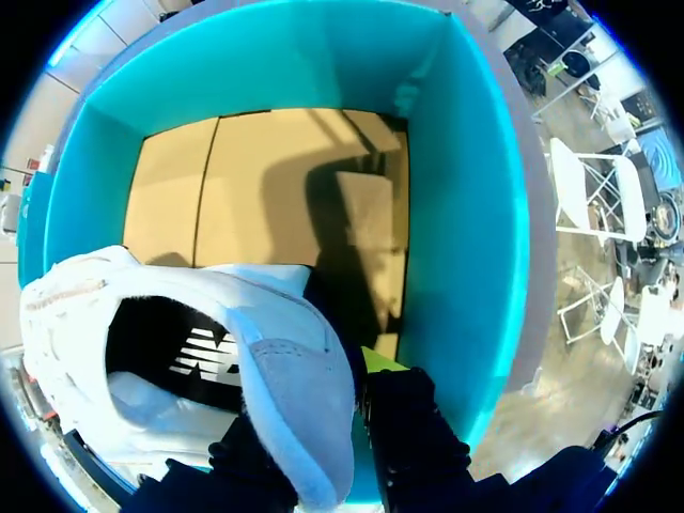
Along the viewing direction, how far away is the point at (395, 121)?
20.2 cm.
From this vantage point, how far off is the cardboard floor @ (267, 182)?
20.0 cm.
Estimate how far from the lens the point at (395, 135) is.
20.1 cm.
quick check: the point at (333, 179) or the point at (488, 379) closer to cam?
The point at (488, 379).
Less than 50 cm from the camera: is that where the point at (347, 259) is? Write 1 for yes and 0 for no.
1
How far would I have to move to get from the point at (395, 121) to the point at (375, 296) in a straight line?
18.3 cm.
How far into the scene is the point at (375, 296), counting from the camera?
20.0 cm.
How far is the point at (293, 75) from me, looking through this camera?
14.7 cm.
